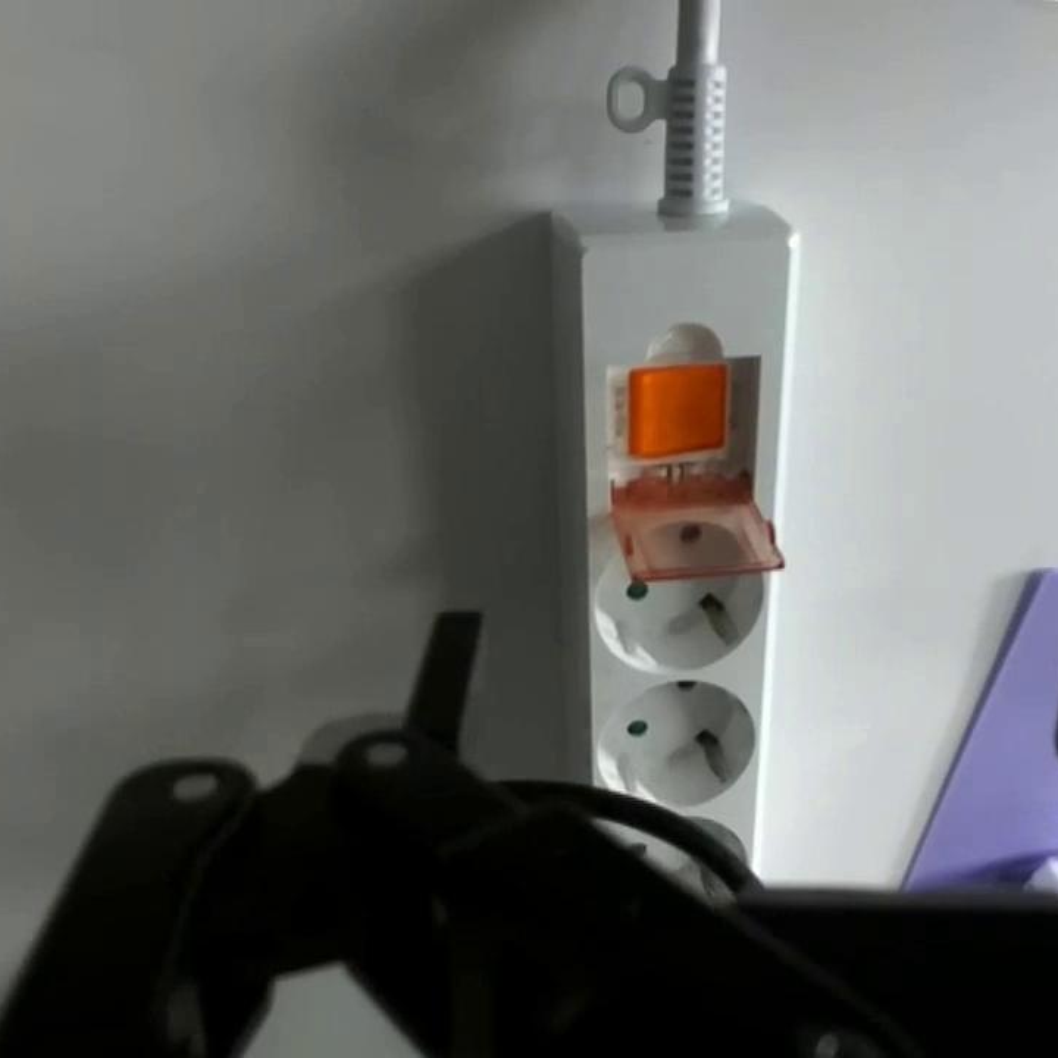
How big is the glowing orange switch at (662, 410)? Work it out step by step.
True size ~ 2.2 cm
Endpoints: (628, 410), (726, 410)
Apparent size = 726 - 628 = 98 px
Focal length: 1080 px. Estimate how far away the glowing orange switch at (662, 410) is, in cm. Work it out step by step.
Distance = focal length * true size / apparent size = 1080 * 2.2 / 98 = 24.2 cm
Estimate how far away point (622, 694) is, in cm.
26.7
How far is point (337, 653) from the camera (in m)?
0.298
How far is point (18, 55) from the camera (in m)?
0.228
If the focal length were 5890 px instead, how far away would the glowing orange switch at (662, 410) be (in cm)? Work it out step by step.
Distance = focal length * true size / apparent size = 5890 * 2.2 / 98 = 132.2 cm
